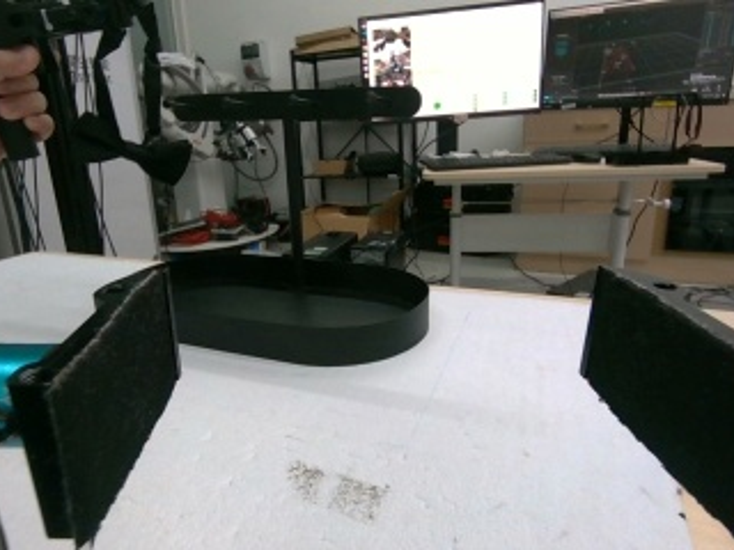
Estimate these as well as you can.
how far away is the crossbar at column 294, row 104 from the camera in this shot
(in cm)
41 cm
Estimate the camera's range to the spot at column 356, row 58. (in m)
3.24 m
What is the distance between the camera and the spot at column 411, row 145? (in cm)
323 cm
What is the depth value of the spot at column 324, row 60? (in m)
3.33 m
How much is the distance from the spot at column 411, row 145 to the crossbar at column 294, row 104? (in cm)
292 cm
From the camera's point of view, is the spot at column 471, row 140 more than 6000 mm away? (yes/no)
no
